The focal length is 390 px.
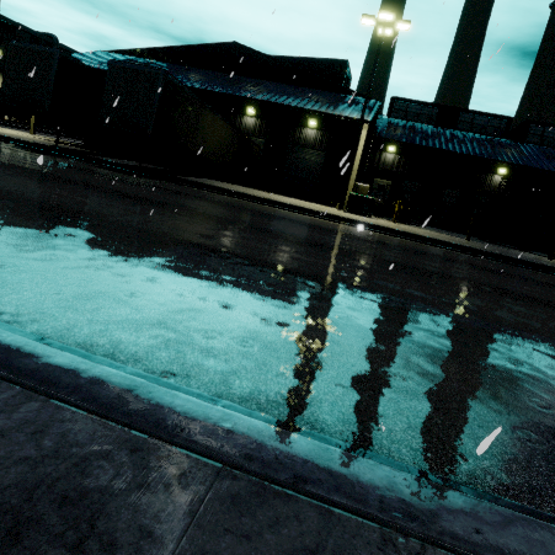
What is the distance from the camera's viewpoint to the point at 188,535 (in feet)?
4.47

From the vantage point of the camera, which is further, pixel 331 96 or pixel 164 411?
pixel 331 96

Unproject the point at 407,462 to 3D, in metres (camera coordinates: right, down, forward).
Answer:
(0.77, 1.06, 2.40)

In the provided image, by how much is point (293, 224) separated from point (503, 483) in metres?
10.5

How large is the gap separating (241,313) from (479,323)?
3716mm

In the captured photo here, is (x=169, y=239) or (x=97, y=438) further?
(x=169, y=239)

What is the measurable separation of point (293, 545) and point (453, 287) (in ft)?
24.8

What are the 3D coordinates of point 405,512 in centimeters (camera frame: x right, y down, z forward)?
(50, 91, 162)

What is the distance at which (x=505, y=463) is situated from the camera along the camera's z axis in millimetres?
2594

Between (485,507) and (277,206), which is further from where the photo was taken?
(277,206)

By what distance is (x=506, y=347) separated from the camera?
194 inches

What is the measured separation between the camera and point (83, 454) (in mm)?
1581

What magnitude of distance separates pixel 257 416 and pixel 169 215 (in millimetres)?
7268

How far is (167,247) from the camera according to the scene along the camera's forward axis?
6036 millimetres

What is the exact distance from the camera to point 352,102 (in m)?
26.3

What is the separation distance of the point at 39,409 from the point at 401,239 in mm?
15273

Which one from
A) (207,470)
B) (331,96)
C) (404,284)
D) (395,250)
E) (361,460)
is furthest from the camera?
(331,96)

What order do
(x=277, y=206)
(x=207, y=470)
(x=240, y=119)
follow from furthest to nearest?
(x=240, y=119) → (x=277, y=206) → (x=207, y=470)

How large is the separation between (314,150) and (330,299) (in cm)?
2682

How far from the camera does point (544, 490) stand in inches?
95.3

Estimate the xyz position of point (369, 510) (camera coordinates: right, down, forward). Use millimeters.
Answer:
(356, 882, 1594)

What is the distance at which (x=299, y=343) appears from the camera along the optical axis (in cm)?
367

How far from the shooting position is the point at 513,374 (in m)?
4.10
